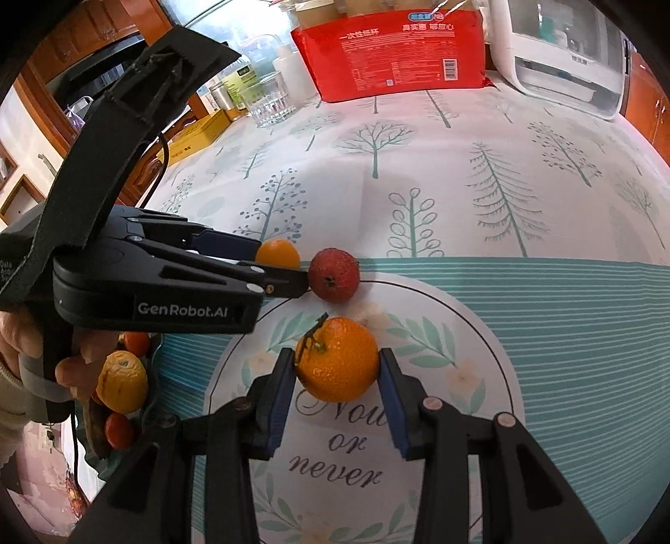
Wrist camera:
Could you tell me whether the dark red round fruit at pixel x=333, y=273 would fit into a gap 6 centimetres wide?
yep

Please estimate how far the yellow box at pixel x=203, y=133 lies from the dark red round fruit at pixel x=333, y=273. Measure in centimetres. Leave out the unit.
48.9

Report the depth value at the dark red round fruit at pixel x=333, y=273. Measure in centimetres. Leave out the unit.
14.7

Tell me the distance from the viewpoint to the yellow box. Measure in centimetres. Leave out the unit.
40.7

